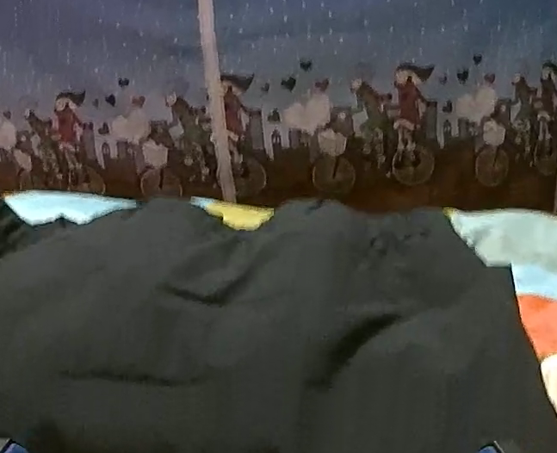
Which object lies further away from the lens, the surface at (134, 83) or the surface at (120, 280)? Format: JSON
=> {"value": "surface at (134, 83)"}
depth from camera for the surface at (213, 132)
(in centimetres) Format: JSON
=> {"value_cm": 108.9}
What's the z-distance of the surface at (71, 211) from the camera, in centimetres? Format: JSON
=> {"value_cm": 65.7}
